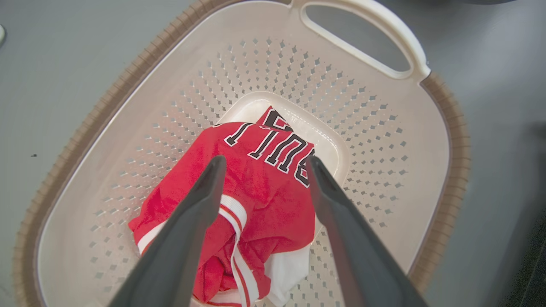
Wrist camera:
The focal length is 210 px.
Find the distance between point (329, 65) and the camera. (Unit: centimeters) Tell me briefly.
The z-distance from the camera to point (329, 65) is 19.4 centimeters.

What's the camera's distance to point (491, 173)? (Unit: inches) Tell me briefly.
The camera sees point (491, 173) at a depth of 11.6 inches.

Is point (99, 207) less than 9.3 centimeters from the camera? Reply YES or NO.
NO

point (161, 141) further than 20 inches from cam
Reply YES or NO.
NO

